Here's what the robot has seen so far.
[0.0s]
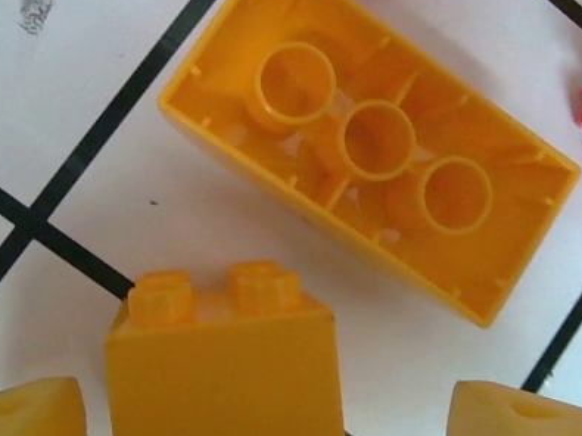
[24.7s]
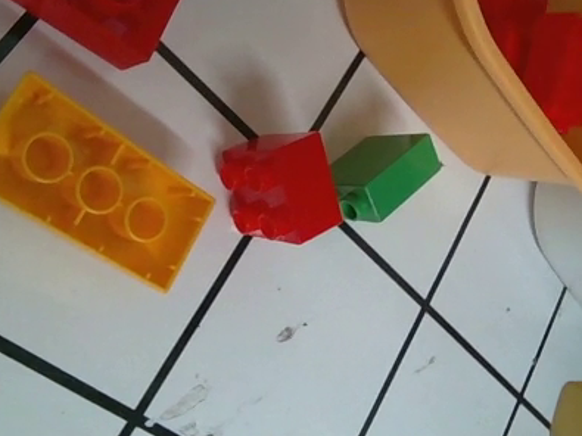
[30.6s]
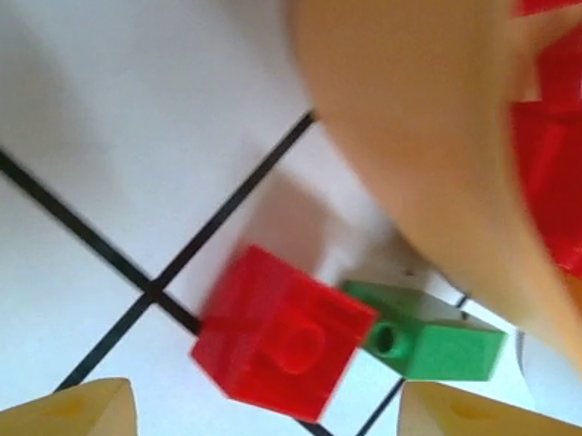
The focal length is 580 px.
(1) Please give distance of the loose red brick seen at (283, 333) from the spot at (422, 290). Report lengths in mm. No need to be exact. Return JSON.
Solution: {"value_mm": 76}
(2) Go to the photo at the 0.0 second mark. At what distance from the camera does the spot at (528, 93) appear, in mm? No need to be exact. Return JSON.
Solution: {"value_mm": 122}
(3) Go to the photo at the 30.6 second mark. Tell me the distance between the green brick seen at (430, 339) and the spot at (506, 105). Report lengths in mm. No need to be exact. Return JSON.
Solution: {"value_mm": 84}
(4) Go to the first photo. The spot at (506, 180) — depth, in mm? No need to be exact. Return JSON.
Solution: {"value_mm": 101}
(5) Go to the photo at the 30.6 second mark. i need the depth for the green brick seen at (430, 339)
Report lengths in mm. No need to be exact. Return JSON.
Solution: {"value_mm": 156}
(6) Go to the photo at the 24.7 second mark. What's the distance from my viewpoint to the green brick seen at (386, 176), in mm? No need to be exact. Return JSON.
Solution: {"value_mm": 205}
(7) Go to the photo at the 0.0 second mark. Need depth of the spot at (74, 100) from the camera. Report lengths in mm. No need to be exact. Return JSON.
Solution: {"value_mm": 104}
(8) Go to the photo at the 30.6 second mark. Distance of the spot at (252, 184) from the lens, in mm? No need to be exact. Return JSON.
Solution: {"value_mm": 145}
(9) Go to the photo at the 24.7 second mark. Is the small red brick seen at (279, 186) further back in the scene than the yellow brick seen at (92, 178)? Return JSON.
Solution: {"value": true}
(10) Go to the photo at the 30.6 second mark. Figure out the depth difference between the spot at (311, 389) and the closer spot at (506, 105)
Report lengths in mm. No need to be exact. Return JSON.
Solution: {"value_mm": 57}
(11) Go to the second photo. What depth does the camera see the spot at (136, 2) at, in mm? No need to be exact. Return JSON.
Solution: {"value_mm": 154}
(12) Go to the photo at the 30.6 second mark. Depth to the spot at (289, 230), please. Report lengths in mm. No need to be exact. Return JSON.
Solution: {"value_mm": 156}
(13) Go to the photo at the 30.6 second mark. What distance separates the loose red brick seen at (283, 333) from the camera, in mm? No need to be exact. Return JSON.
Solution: {"value_mm": 134}
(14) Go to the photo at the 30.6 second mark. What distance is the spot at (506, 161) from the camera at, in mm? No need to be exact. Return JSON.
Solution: {"value_mm": 92}
